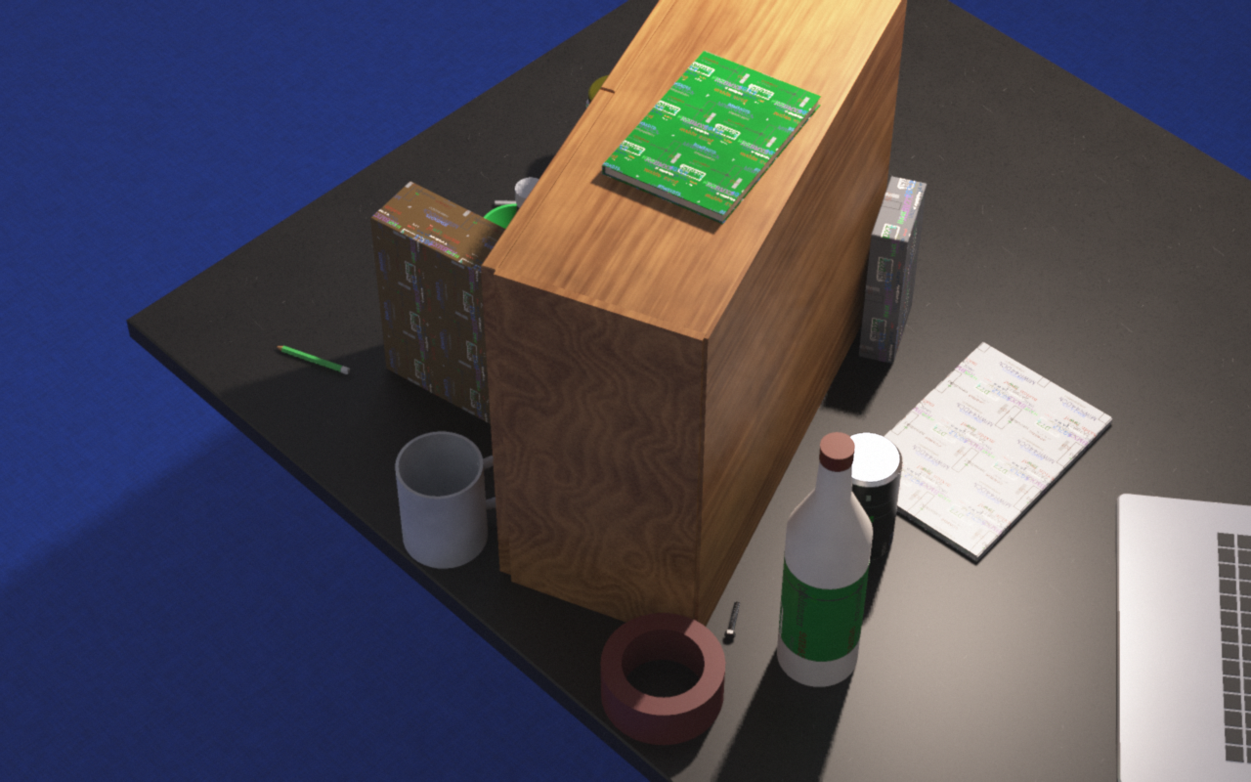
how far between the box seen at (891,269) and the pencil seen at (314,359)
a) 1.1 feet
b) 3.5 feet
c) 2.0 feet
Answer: c) 2.0 feet
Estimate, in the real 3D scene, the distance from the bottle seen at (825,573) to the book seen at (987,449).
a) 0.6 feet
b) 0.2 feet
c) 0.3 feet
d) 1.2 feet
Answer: d) 1.2 feet
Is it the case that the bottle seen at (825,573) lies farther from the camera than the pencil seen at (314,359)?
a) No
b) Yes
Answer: a) No
